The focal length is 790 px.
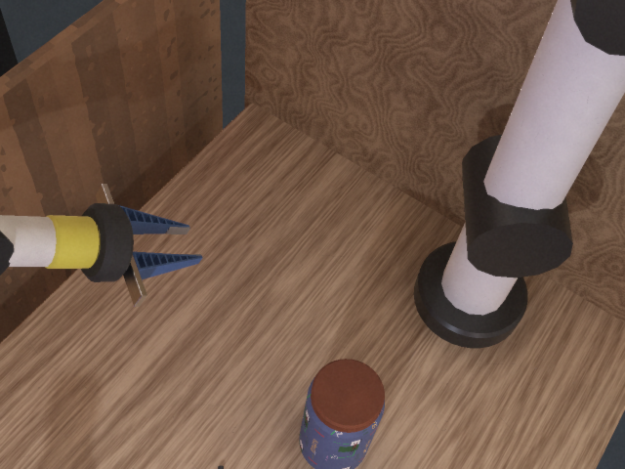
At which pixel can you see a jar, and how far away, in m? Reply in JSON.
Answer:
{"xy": [341, 414], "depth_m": 0.718}

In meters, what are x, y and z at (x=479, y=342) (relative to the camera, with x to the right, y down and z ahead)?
(0.191, 0.123, 0.905)

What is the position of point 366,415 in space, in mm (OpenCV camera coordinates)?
(49, 164, 719)

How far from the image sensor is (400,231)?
1.004 m

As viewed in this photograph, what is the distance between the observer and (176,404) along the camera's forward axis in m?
0.857

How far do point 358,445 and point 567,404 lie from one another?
28.2 cm

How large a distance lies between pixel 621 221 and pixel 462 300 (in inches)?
7.46

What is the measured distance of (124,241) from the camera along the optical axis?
0.697 metres

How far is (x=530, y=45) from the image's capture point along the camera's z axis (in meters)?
0.760

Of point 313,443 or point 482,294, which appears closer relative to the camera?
point 313,443

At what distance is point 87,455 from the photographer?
32.26 inches

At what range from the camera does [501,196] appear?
2.415ft

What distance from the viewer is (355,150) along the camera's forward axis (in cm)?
103.7

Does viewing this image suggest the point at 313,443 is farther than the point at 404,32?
No

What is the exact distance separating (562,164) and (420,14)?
240 millimetres

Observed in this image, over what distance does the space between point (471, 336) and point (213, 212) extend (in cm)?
35.1

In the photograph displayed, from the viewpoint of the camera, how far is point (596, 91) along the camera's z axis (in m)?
0.599
